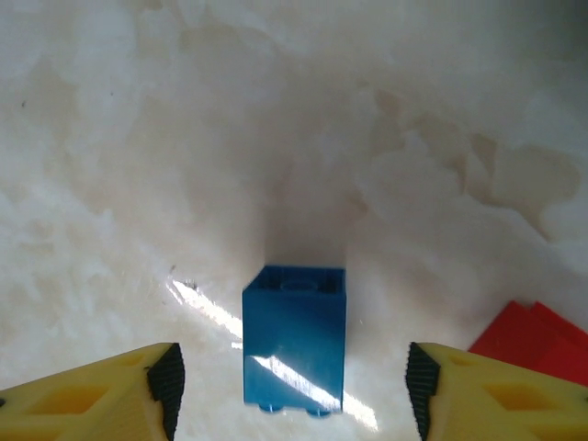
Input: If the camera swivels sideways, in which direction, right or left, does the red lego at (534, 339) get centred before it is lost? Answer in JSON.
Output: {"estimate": "right"}
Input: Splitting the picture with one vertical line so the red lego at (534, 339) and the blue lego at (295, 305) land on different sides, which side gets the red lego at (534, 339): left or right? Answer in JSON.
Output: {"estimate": "right"}
